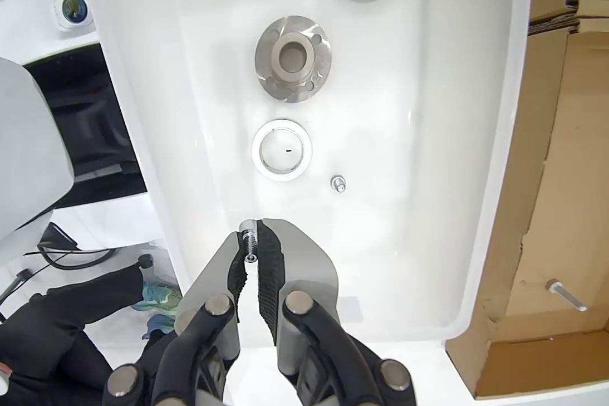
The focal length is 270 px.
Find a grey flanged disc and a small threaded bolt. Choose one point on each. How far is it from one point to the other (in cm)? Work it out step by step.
Grey flanged disc: at (293, 55), depth ≈ 17.7 cm
Small threaded bolt: at (248, 229), depth ≈ 12.9 cm
Gap in the image plane ≈ 12.3 cm
Depth gap = 17.7 - 12.9 = 4.8 cm
Total distance = √(gap in the image plane² + depth gap²) = √(12.3² + 4.8²) = 13.2 cm
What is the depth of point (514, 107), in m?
0.116
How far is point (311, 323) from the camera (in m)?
0.081
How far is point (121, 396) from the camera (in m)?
0.066
